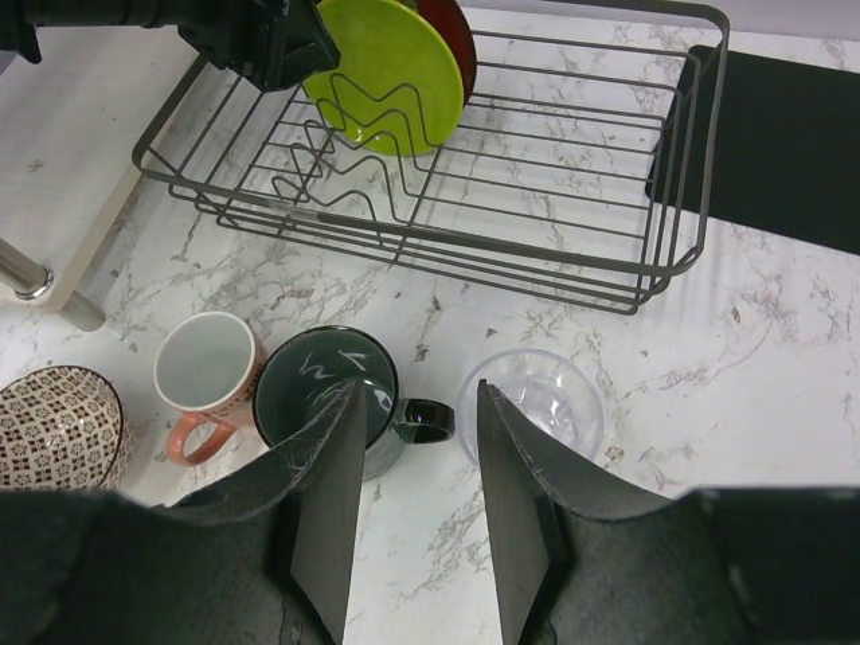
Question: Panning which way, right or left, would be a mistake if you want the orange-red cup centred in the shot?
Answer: right

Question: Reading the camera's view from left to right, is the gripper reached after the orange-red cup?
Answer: yes

